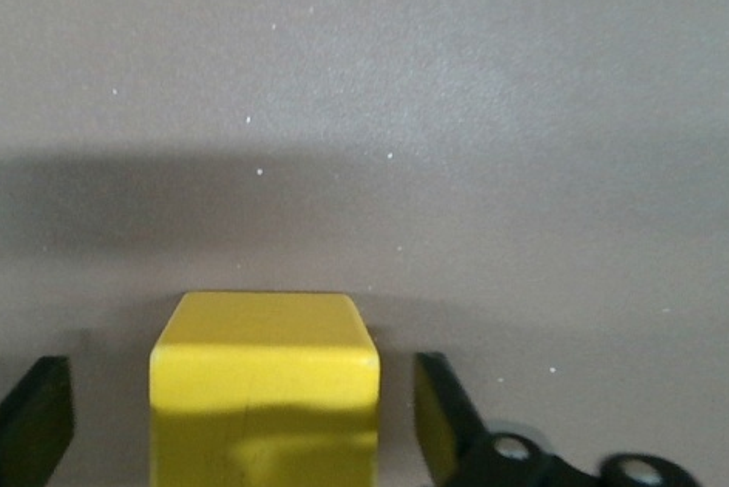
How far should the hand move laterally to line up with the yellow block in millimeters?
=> 6mm right
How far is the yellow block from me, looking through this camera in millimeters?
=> 132mm
